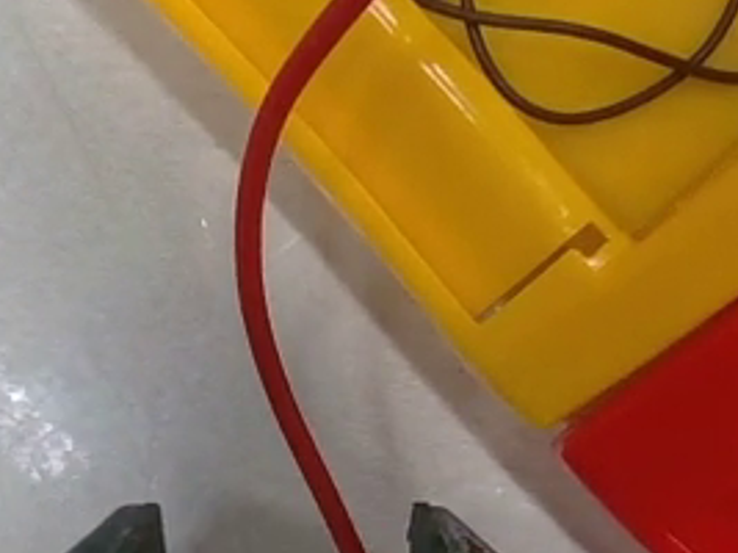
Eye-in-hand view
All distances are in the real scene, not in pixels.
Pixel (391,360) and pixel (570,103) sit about 4.6 cm from each other.
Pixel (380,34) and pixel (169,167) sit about 5.6 cm from each other.
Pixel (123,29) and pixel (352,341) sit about 6.1 cm from each other.
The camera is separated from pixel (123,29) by 17.4 cm.
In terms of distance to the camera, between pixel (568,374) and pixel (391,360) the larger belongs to pixel (391,360).
